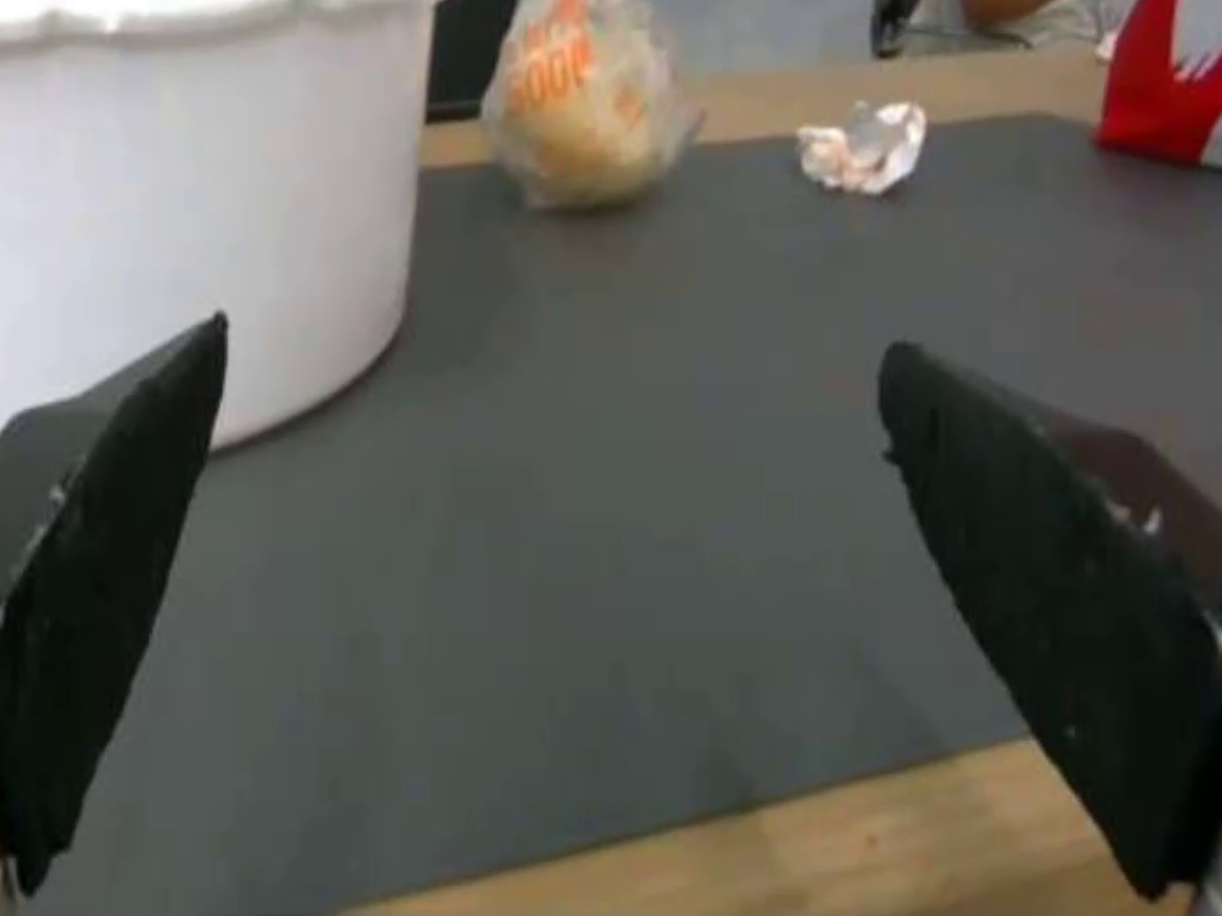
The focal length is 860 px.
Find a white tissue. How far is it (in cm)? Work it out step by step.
Location: (863, 158)
Edge pixels: (800, 151), (921, 146)
Apparent size = √((921 − 800)² + (151 − 146)²) = 121 px
True size ≈ 5.8 cm
Distance = focal length × true size / apparent size = 860 × 5.8 / 121 = 41.2 cm
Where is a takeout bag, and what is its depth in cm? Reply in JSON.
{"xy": [1219, 65], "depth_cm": 41.8}
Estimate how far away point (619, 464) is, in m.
0.227
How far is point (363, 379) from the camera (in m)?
0.269
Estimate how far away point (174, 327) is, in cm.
20.7
